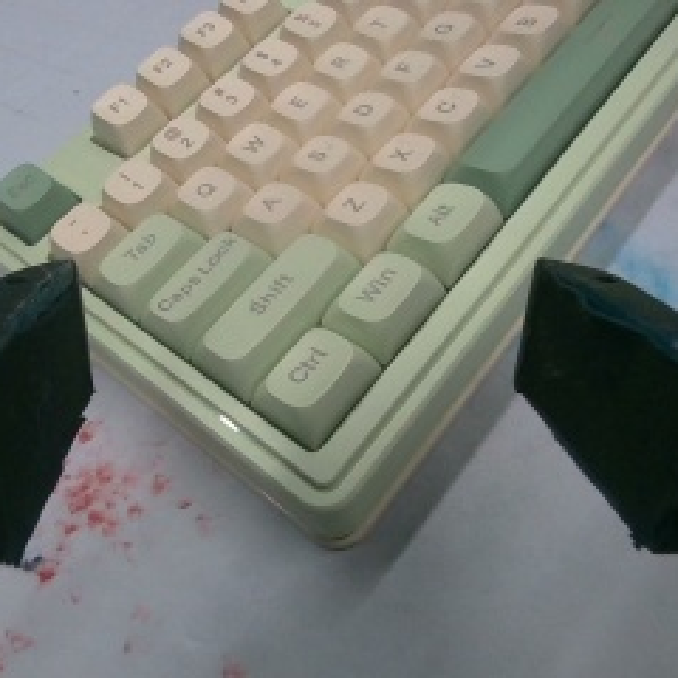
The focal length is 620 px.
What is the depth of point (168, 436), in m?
0.158
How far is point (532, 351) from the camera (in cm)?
9.9
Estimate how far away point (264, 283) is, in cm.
13.8
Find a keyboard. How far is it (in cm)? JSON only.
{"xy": [317, 185], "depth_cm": 15.2}
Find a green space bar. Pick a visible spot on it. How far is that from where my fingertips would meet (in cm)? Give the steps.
Where the fingertips would meet: pixel (301, 313), depth ≈ 10.8 cm
Green space bar: pixel (501, 165), depth ≈ 14.0 cm
Ahead = object depth - fingertip depth = 14.0 - 10.8 = 3.2 cm
Right of the fingertips ≈ 4.7 cm
Down from the fingertips ≈ -3.5 cm
Total distance = √(ahead² + right² + down²) = √(3.2² + 4.7² + (-3.5)²) = 6.7 cm
